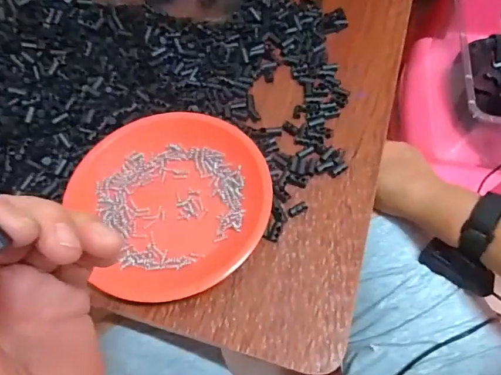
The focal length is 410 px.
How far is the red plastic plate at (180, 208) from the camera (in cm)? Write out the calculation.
Edge pixels: (63, 202), (272, 202)
True size ≈ 20.3 cm
Size in pixels = 272 - 63 = 209 px
Distance = focal length · true size / size in pixels = 410 · 20.3 / 209 = 39.8 cm
